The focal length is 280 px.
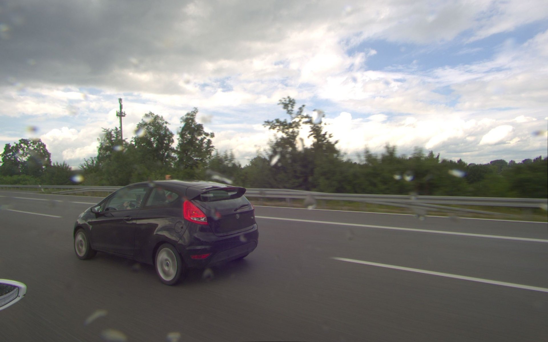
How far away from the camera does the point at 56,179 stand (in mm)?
44714

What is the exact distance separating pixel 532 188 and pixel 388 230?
12.5 metres

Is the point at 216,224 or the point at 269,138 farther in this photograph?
the point at 269,138

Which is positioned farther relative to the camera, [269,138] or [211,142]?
[211,142]

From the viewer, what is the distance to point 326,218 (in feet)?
34.0

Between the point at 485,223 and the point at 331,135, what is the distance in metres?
22.9

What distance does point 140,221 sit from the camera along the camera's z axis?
4243 mm

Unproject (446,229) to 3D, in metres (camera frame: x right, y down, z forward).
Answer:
(4.94, 1.48, 8.06)

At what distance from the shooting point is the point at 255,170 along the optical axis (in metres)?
22.2

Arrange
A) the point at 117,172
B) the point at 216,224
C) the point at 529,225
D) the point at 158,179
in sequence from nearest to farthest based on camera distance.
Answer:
the point at 216,224 < the point at 529,225 < the point at 158,179 < the point at 117,172

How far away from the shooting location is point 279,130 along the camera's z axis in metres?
30.7

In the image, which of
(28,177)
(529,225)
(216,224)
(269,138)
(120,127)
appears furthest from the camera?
(28,177)

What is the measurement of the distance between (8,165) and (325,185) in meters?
80.4

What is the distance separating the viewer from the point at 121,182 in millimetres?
34179

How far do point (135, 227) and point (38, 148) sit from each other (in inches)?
3583

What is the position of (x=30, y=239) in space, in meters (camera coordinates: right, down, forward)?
(-6.01, 1.50, 6.91)

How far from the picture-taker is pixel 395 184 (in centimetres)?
1738

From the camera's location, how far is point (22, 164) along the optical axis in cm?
6883

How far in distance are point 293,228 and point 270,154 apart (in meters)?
14.5

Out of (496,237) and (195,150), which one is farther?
(195,150)

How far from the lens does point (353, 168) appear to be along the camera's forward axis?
66.7ft

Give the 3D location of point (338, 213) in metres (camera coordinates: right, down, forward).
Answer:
(2.77, 1.54, 12.15)

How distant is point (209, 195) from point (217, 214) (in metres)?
0.84
